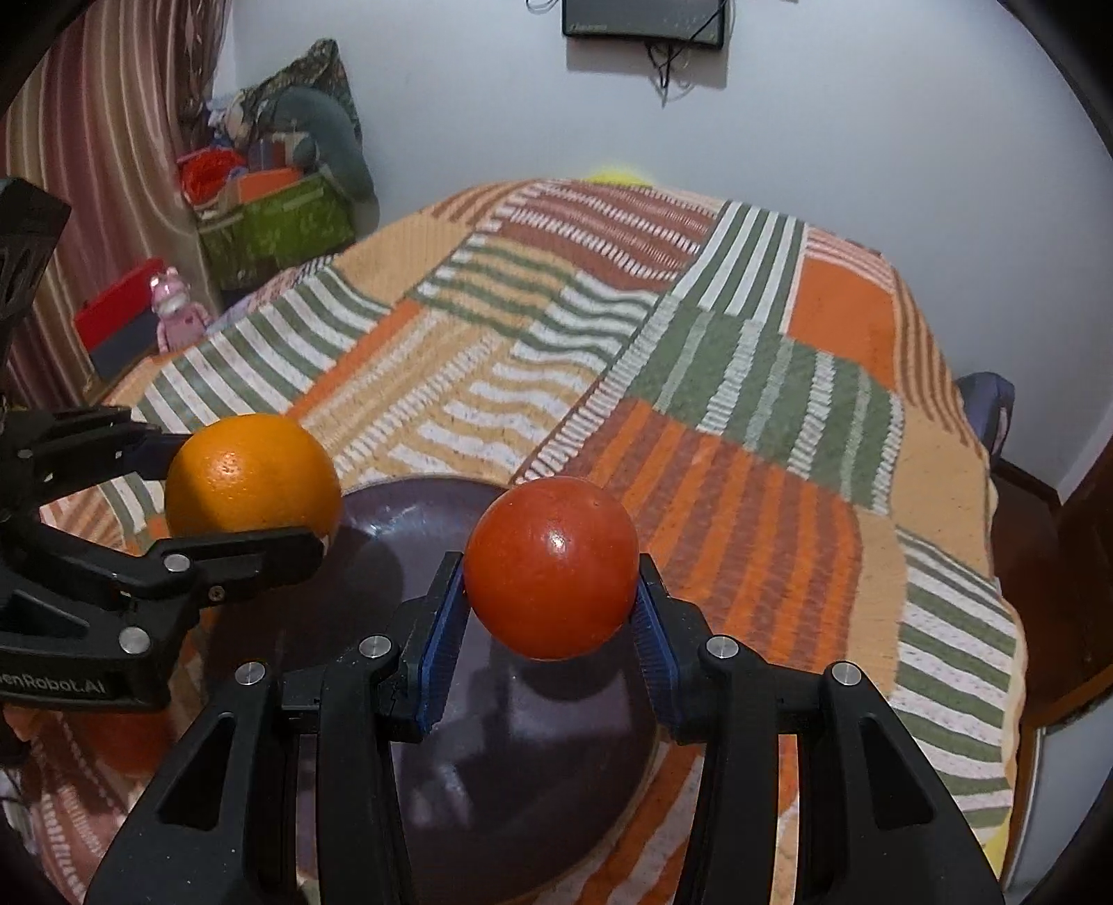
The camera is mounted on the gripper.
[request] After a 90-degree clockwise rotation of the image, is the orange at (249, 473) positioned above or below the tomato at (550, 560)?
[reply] above
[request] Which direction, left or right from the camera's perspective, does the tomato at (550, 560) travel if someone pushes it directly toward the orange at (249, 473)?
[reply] left
